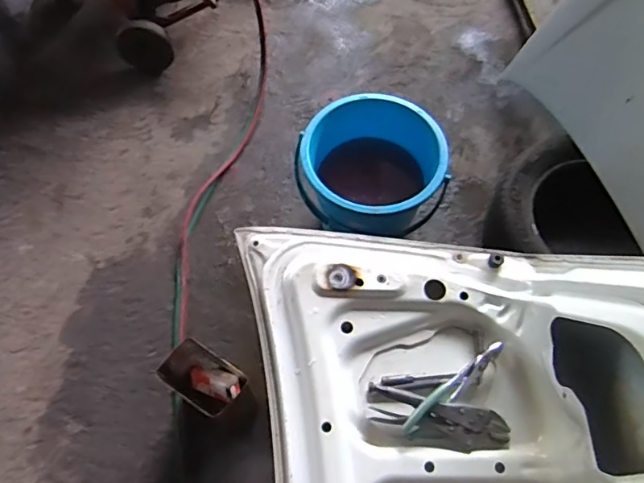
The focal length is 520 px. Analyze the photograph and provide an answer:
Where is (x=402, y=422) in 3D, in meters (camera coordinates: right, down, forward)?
(0.115, 0.259, 0.751)

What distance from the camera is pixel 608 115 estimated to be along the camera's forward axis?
1.475 m

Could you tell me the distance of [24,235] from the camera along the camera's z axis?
1.504 meters

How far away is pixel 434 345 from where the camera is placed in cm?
83.3

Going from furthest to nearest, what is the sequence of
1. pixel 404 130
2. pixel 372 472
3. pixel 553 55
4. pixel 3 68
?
pixel 3 68 > pixel 553 55 > pixel 404 130 > pixel 372 472

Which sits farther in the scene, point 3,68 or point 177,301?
point 3,68

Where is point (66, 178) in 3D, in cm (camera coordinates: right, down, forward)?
(-77.2, -19.1, 158.4)

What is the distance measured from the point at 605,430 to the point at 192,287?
1074 millimetres

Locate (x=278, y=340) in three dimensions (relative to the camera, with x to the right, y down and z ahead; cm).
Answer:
(-6.9, 15.6, 82.4)

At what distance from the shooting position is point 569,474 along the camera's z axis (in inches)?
27.77

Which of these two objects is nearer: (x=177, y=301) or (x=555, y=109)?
(x=177, y=301)

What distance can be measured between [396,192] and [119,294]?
789mm

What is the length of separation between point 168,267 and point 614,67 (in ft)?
4.428

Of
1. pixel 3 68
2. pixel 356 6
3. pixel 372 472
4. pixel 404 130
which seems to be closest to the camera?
pixel 372 472

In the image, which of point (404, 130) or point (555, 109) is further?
point (555, 109)

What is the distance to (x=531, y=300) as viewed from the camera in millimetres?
774

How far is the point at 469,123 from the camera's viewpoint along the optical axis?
5.590ft

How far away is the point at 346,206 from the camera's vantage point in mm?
1205

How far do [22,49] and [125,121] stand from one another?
18.27 inches

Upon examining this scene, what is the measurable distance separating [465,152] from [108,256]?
1113 mm

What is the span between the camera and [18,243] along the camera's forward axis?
4.901 feet

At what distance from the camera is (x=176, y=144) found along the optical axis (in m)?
1.647

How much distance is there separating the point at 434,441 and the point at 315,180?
64.7 cm
